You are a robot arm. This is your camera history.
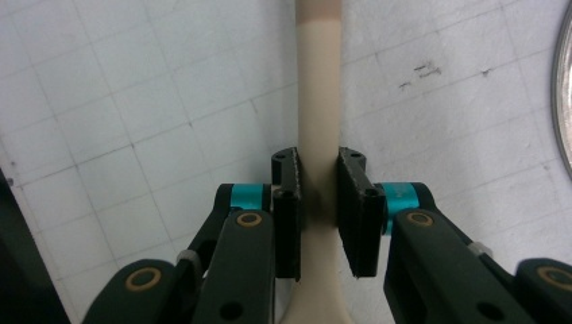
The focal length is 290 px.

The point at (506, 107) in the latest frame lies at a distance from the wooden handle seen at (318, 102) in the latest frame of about 8 cm.
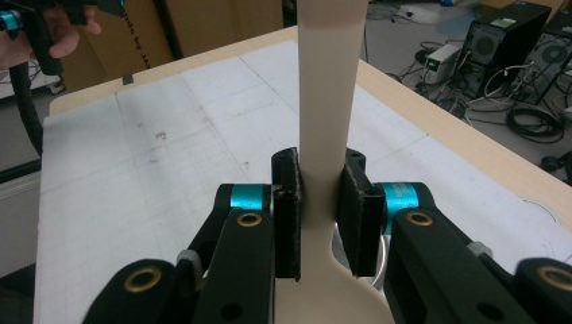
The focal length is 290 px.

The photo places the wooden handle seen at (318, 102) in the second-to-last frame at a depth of 8 cm.
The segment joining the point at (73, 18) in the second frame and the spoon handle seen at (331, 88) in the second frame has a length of 38 cm.
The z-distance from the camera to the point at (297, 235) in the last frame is 8 cm.
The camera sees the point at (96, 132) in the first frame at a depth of 11 cm.
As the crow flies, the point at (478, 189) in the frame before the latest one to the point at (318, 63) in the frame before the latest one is 8 cm.
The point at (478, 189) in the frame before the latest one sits 11 cm from the camera.
